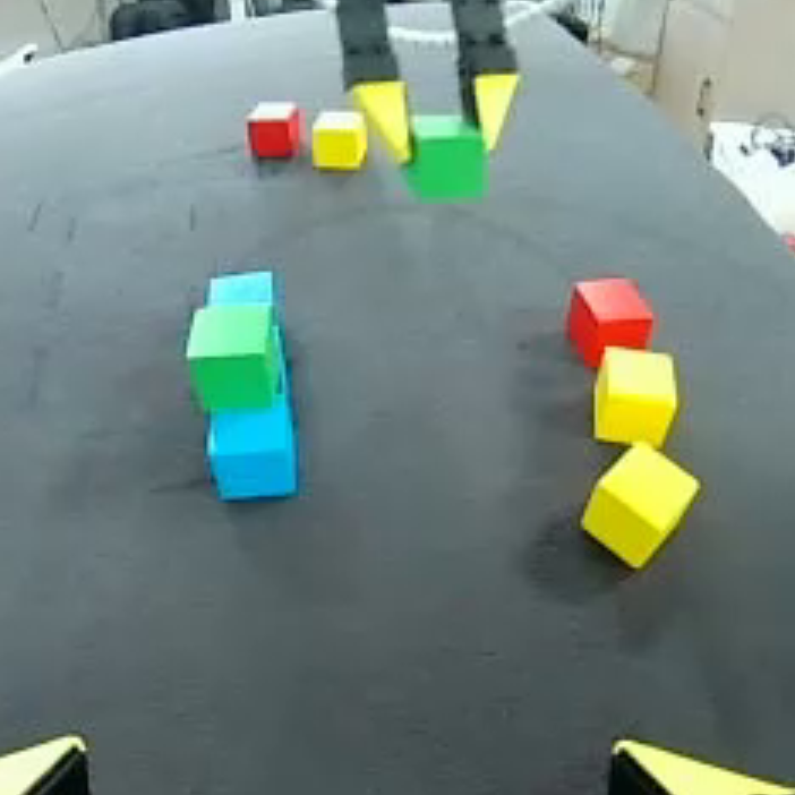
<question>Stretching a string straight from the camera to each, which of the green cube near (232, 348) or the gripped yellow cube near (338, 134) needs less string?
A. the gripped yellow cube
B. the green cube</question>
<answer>B</answer>
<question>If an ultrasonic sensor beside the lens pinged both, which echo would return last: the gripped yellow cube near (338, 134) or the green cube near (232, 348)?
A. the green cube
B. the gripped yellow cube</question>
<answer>B</answer>
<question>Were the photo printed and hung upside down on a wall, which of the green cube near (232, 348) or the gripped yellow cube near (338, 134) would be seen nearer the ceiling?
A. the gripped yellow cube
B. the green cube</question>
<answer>B</answer>
